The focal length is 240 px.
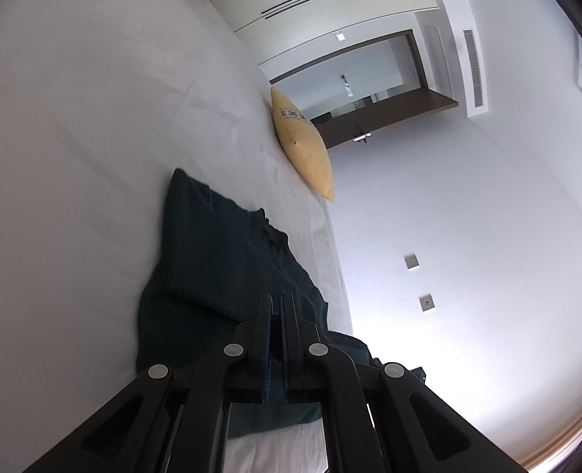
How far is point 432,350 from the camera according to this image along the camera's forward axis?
58.05 inches

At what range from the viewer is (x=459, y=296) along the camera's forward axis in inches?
60.72

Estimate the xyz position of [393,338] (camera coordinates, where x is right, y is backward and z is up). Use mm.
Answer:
(801, -1669, -782)

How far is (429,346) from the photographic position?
4.921 ft

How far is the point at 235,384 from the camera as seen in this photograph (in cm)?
6.3

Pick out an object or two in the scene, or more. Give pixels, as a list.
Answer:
- white bed sheet [84,161]
- dark green knitted garment [219,268]
- yellow cushion [303,145]
- doorway [362,93]

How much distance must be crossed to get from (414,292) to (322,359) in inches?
78.44

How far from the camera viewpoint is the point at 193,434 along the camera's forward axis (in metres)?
0.04

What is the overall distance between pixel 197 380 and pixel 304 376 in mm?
32

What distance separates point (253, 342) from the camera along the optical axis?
0.08 metres

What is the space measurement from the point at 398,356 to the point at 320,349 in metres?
1.92

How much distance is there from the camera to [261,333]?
0.09 m

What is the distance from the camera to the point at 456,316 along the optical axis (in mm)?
1491

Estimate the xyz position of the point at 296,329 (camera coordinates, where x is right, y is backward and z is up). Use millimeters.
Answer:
(2, -91, -36)

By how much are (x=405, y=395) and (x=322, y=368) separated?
0.03 metres
